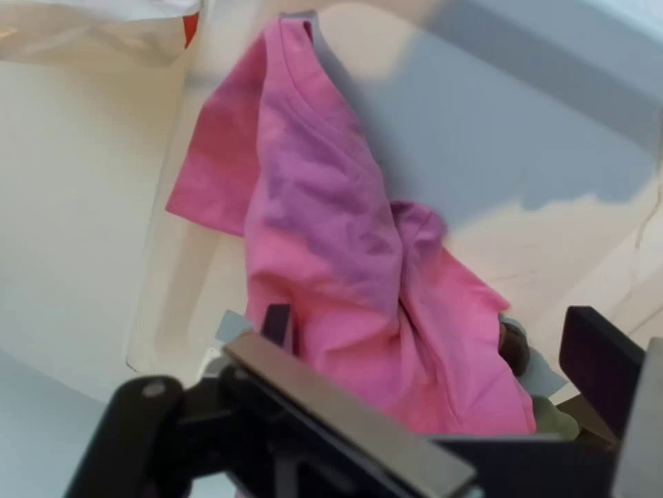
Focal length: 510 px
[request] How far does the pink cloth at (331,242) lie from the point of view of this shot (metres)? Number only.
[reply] 0.214
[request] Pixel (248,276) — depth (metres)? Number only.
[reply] 0.221
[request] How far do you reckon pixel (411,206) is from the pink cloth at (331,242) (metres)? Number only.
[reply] 0.063
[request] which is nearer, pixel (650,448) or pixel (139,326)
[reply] pixel (650,448)
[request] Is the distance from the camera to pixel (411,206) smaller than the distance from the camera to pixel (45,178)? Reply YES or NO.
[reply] YES.
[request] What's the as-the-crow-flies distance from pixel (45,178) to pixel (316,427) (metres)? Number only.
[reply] 0.476
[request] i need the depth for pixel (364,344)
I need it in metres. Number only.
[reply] 0.221
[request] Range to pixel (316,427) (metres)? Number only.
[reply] 0.087
